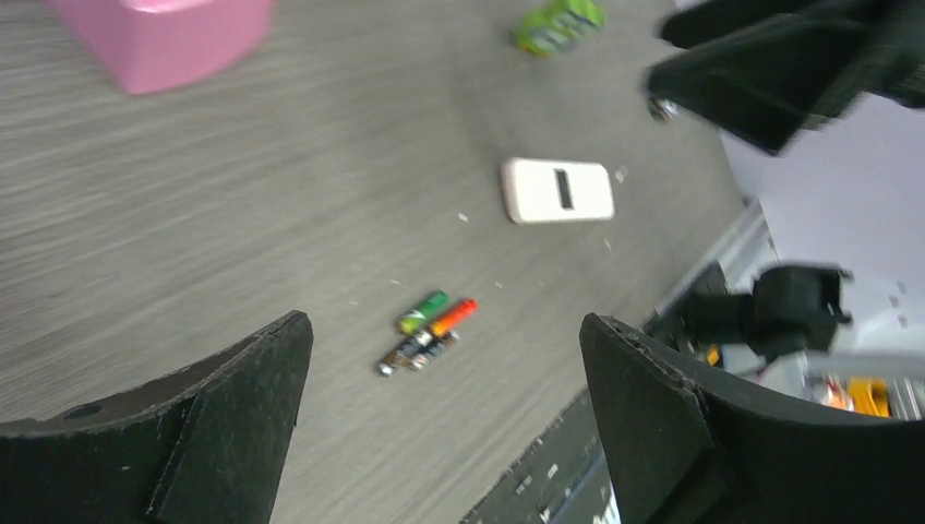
<question>How far must you still advance to be level with the slim green battery @ [416, 319]? I need it in millimeters.</question>
<answer>roughly 98 millimeters</answer>
<question>Find the left/right offset of the pink box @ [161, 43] relative to the tips of the gripper. I need it in millimeters.</question>
<answer>left 138 millimeters</answer>
<question>how far forward along the gripper's pointing direction is the pink box relative to the finger tips
I need it in millimeters.</question>
<answer>roughly 139 millimeters</answer>
<question>Gripper needs to go left or right to reach the slim green battery @ [416, 319]?</question>
<answer>left</answer>
